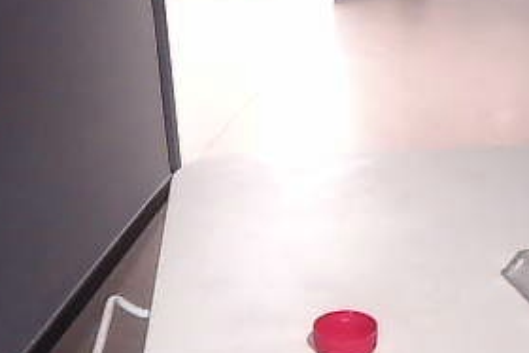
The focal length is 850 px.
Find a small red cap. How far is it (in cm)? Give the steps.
Location: (346, 335)
Endpoints: (312, 336), (376, 336)
Size in the image = 376 - 312 = 64 px
True size ≈ 3.2 cm
Depth = focal length * true size / size in the image = 850 * 3.2 / 64 = 42.5 cm
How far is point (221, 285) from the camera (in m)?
0.515
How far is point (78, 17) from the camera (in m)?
2.149
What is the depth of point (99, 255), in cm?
233.5
